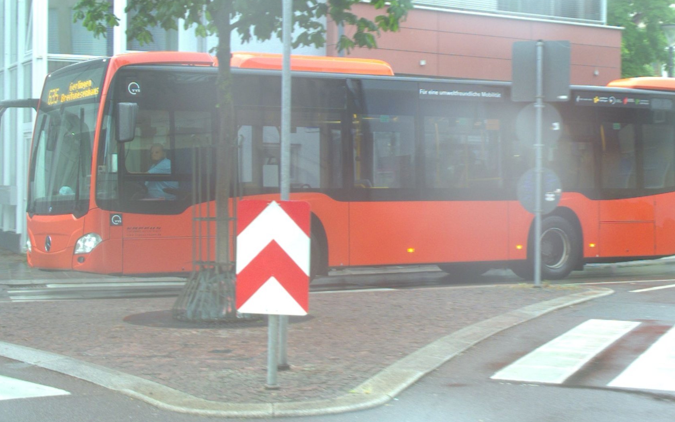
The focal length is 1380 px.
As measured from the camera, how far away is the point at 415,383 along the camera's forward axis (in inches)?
360

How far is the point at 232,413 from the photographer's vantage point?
29.0 ft

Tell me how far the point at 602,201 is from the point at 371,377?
38.7 ft

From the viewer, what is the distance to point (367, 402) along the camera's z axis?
8.95 meters

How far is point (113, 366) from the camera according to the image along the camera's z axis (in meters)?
10.4

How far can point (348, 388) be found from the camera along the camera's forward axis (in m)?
9.12

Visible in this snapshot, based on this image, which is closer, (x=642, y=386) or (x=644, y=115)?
(x=642, y=386)

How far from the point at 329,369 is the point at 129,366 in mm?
1715

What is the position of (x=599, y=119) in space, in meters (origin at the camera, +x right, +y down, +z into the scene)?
(3.85, -1.33, 20.23)

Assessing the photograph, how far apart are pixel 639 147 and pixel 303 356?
10.9m

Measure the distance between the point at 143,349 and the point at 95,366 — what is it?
76cm

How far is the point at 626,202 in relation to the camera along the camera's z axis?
67.0 ft

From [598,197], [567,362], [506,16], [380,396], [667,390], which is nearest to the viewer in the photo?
[380,396]

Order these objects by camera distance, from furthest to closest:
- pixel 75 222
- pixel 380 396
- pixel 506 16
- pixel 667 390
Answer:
pixel 506 16, pixel 75 222, pixel 667 390, pixel 380 396

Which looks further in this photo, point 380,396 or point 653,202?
point 653,202

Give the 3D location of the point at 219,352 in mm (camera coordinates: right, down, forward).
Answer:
(-959, 1145, 11211)

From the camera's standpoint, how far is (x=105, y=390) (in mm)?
9438

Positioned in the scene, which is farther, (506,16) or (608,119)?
(506,16)

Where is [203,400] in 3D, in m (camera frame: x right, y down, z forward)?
(-0.87, 1.23, 9.01)

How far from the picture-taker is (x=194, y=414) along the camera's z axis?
859cm

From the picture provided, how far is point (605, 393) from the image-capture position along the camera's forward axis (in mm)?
9204

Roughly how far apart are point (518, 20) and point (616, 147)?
21.7 ft

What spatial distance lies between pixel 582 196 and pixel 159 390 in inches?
473
